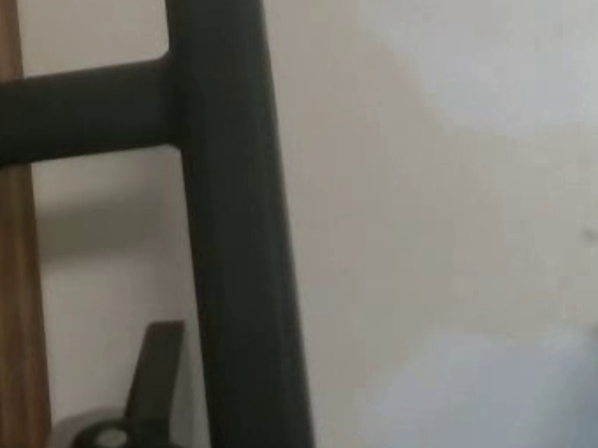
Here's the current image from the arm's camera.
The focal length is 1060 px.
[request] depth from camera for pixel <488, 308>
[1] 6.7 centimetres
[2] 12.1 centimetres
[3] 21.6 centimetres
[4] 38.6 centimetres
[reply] 3
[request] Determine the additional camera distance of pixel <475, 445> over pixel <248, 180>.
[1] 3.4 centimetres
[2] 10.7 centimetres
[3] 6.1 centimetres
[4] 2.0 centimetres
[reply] 3
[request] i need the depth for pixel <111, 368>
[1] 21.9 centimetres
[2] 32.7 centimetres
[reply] 1
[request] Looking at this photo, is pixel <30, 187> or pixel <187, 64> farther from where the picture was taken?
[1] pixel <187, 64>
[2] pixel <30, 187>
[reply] 2
